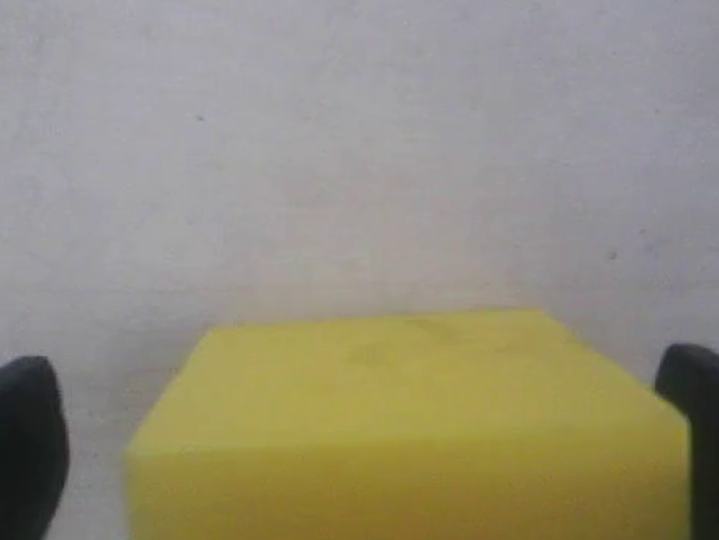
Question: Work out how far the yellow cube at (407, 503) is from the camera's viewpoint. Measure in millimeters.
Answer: It's about 73 millimeters away.

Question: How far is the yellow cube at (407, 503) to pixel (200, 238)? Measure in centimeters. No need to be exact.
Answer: Looks like 7 centimeters.

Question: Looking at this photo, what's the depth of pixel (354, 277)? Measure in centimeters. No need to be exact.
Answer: I'd estimate 13 centimeters.

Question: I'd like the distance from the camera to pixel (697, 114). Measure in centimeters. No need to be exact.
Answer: That's 13 centimeters.

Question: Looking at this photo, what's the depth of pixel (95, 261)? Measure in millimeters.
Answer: Pixel (95, 261) sits about 129 millimeters away.

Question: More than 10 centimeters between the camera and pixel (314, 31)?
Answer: yep

